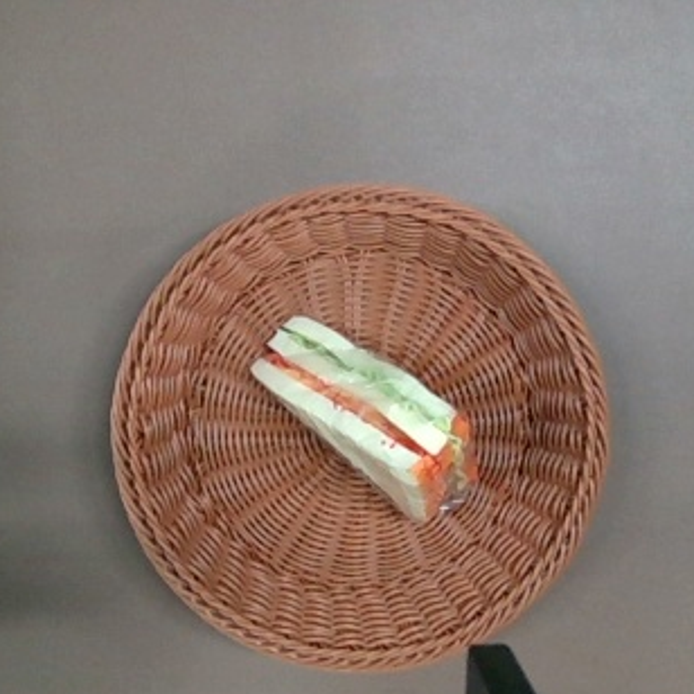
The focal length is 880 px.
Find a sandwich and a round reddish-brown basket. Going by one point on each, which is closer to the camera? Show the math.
Sandwich: pixel (361, 417), depth: about 47.0 cm
Round reddish-brown basket: pixel (208, 496), depth: about 56.7 cm
Depths: 47.0 < 56.7
Closer: sandwich
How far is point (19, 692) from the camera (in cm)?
60.2
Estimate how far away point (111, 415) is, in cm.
51.6
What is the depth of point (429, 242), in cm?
52.8
